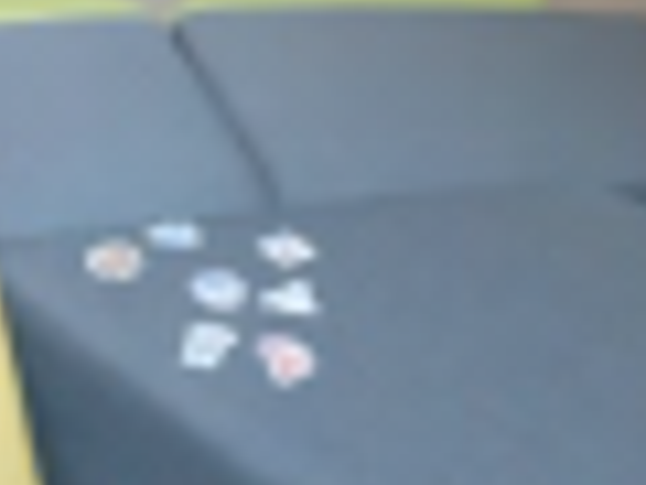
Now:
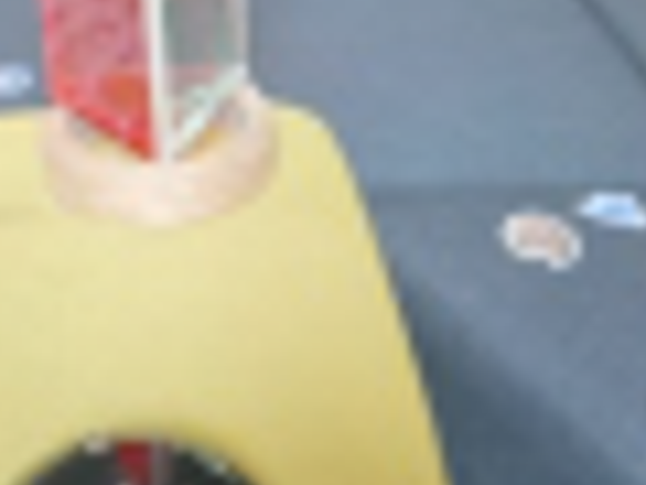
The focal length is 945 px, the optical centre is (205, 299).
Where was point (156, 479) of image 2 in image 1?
out of view
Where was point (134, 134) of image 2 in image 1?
out of view
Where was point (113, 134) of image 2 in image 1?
out of view
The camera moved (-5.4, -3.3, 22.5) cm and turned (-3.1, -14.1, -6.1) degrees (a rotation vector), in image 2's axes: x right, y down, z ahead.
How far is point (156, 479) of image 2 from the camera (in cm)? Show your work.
Same point in image 1: out of view, so can't triangulate
Estimated depth: about 21.8 cm
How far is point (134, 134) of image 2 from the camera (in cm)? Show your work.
Same point in image 1: out of view, so can't triangulate
Estimated depth: about 35.9 cm
